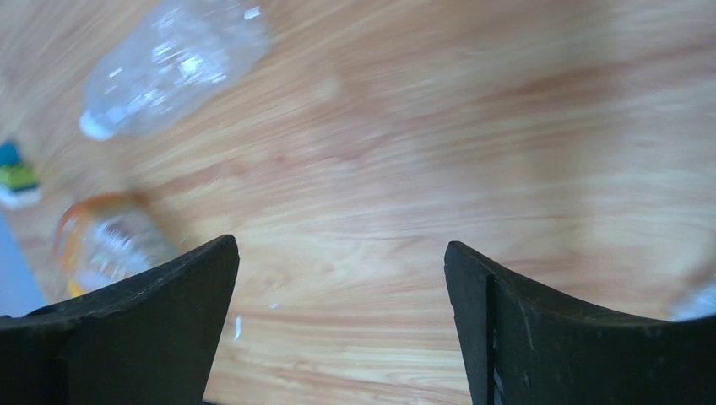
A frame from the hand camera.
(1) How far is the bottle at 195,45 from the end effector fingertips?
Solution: ~14.5 cm
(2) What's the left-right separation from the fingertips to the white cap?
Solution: 22.4 cm to the left
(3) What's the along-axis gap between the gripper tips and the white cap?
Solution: ~16.8 cm
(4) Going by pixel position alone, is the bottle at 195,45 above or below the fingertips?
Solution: above
